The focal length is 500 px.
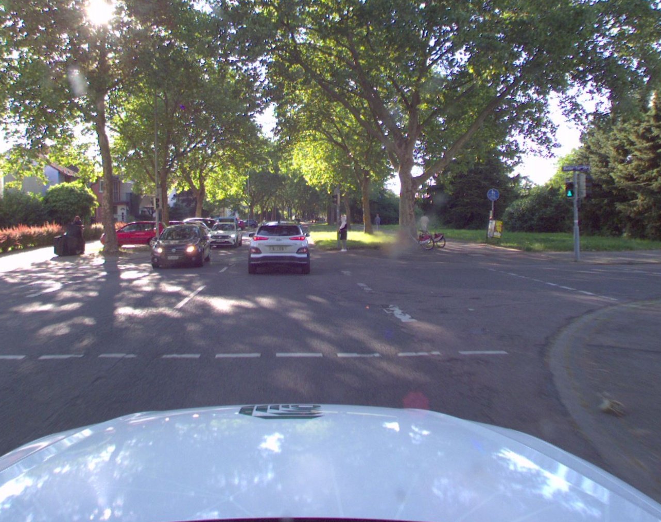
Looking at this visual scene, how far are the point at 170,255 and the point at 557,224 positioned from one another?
3525cm

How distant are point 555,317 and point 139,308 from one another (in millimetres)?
6970

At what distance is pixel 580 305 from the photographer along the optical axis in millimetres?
9588

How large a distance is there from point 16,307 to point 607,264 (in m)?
18.1

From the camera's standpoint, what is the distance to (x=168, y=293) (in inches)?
416

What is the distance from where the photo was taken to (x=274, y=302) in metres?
9.54

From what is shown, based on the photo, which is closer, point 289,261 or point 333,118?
point 289,261

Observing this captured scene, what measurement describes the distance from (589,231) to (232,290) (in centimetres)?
3235

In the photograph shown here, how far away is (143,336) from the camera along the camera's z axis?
6.71 m

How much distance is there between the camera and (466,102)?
82.0 ft

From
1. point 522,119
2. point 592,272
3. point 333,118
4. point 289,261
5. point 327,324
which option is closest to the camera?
point 327,324

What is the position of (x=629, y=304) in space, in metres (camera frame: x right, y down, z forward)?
(5.34, 0.73, 9.92)

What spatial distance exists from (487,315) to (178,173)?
130ft

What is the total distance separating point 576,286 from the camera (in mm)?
12313

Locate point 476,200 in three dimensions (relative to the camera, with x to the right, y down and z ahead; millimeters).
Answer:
(15218, -6566, 55384)

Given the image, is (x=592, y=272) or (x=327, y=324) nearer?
(x=327, y=324)

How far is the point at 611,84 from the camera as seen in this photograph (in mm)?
20498

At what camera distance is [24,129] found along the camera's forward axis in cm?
2124

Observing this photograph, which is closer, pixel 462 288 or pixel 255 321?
pixel 255 321

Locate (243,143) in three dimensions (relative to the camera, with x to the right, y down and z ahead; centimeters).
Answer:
(-744, -971, 4044)

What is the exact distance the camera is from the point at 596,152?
117ft

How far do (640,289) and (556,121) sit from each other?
20.1 meters

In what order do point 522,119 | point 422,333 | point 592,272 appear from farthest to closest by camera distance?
point 522,119 > point 592,272 > point 422,333
